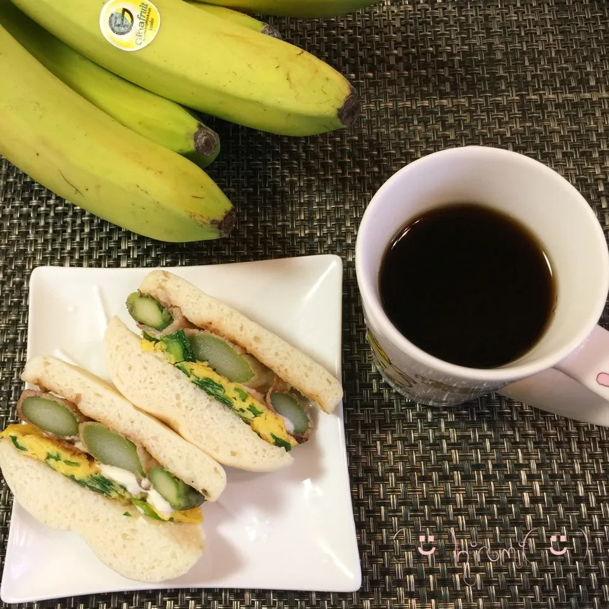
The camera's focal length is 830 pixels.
Can u tell how long the white bread roll at pixel (247,337) is
A. 18.2 cm
B. 10.1 cm
B
the black coffee in mug at pixel (467,286) how wide
A. 7.0 cm
B. 44.3 cm
C. 13.0 cm
D. 24.0 cm
A
Does a 4.3 cm opening suffice to grasp the sandwich at pixel (216,375) across its width?
A. No
B. Yes
A
From the camera, how far is the black coffee in mug at pixel (467,286)?
A. 61.2 cm
B. 33.6 cm
B
Okay, and how long is the sandwich at pixel (216,375)?
A. 19.7 cm
B. 9.9 cm
C. 39.1 cm
B
